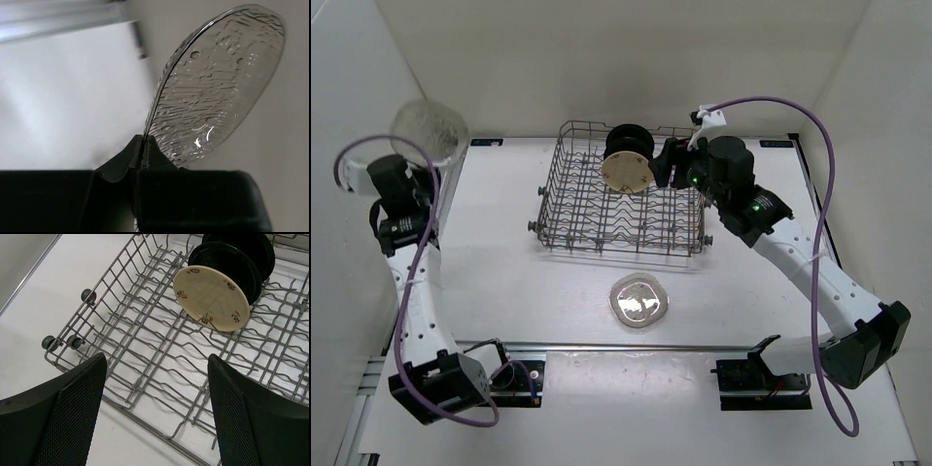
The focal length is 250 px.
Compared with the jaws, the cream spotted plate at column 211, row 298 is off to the right.
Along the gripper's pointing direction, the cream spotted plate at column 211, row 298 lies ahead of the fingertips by 0.26 meters.
